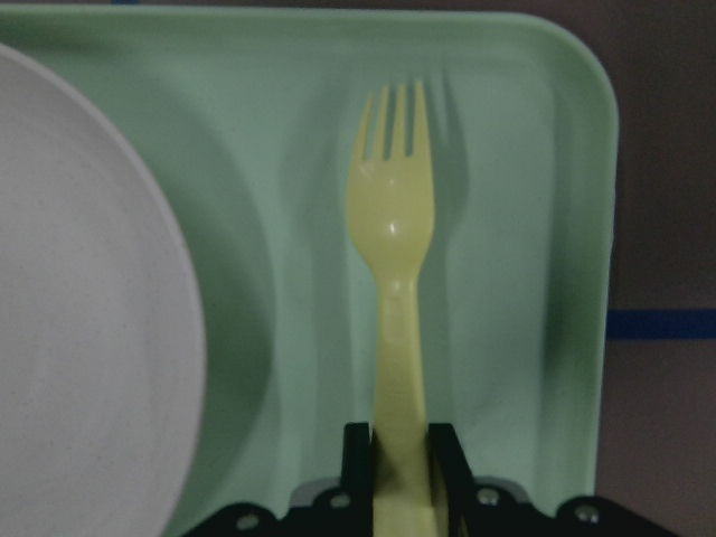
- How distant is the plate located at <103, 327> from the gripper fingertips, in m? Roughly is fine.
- 0.11 meters
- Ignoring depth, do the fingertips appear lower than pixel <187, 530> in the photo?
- no
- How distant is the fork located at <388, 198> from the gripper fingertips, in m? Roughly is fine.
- 0.08 meters
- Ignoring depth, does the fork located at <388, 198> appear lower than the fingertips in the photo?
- no
